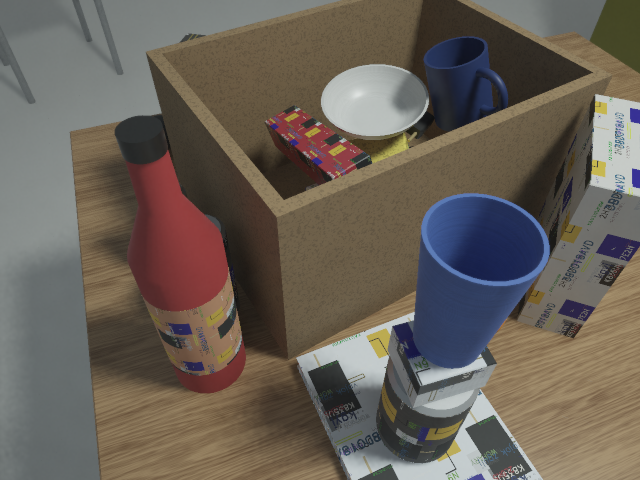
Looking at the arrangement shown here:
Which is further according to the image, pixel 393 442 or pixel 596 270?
pixel 596 270

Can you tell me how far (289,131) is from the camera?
23.09 inches

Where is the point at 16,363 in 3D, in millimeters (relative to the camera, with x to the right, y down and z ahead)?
(-775, 315, 1291)

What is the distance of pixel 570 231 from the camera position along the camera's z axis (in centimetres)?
46.9

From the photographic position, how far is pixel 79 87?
2164mm

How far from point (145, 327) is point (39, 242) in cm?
120.3

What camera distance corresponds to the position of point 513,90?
0.630 meters

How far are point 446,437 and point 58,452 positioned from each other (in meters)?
1.055

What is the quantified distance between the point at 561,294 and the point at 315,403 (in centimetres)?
27.9

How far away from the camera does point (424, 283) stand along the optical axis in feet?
1.018

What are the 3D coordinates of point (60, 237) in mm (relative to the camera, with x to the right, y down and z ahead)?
(-812, -8, 1583)

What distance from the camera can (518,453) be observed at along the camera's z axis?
46.6 centimetres

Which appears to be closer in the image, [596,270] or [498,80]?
[596,270]

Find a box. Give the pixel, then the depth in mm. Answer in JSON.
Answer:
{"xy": [314, 146], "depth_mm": 541}

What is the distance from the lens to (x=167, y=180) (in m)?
0.346

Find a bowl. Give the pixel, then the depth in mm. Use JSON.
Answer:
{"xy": [375, 101], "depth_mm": 624}

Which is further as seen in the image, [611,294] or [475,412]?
[611,294]

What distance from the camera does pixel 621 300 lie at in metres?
0.604

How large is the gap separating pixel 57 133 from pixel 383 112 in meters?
1.738
